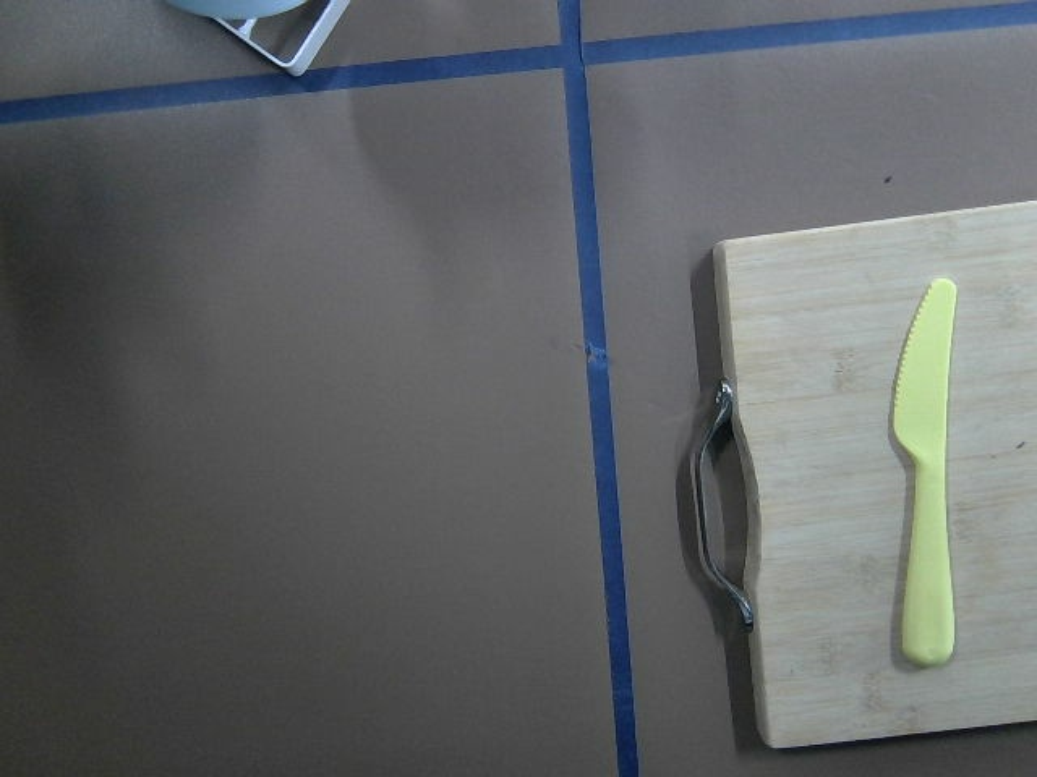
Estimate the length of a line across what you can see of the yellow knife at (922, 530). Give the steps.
True span ≈ 16.6 cm
Edges: (922, 666), (924, 293)
Apparent span = √((924 − 922)² + (666 − 293)²) = 373 px
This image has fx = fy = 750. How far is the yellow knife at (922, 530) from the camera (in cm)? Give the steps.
Distance from the camera = focal length × true span ÷ apparent span = 750 × 16.6 ÷ 373 = 33.4 cm
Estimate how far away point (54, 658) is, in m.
0.354
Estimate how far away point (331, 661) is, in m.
0.355
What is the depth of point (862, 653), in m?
0.339
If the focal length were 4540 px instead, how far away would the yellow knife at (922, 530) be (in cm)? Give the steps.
Distance from the camera = focal length × true span ÷ apparent span = 4540 × 16.6 ÷ 373 = 202.0 cm
